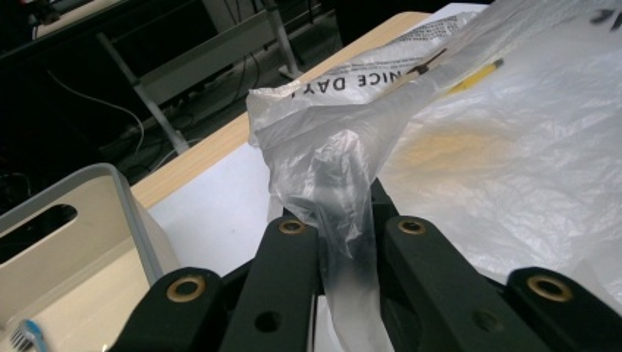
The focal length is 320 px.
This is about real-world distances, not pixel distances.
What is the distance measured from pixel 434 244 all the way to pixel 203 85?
82.54 inches

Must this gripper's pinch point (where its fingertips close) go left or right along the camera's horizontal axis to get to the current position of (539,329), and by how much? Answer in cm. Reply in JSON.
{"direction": "right", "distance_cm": 2.8}

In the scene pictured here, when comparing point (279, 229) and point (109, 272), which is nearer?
point (279, 229)

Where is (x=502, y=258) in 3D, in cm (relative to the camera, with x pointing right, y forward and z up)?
(12.9, 21.3, -5.6)

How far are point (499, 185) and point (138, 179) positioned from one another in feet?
5.24

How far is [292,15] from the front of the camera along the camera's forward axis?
6.723 feet

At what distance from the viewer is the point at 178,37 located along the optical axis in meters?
1.51

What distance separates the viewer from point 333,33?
79.65 inches

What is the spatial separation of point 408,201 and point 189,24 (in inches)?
63.53

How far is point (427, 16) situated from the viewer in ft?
1.63

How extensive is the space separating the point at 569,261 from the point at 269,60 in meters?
2.04

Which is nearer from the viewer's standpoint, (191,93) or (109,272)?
(109,272)

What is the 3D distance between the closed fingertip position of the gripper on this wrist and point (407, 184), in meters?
0.18

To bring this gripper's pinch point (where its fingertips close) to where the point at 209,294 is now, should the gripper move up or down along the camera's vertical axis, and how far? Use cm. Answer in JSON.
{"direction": "down", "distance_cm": 1.9}

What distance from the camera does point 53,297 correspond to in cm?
29.7

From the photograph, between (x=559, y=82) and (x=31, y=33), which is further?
(x=31, y=33)

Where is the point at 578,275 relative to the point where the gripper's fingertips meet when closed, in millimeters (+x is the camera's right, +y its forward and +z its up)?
(155, 83, -59)

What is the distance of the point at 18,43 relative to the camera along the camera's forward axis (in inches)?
31.36

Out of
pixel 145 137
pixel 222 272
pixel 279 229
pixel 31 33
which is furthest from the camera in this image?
pixel 145 137

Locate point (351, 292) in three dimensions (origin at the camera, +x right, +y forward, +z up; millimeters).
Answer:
(11, 86, -31)

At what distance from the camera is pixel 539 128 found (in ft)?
0.91

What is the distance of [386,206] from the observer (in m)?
0.09

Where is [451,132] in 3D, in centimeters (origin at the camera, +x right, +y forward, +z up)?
(13.3, 30.3, 4.2)

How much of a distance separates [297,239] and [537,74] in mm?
347

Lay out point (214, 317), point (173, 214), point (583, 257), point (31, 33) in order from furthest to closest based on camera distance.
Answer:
point (31, 33), point (173, 214), point (583, 257), point (214, 317)

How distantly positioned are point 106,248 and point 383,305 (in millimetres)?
327

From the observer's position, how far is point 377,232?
0.09m
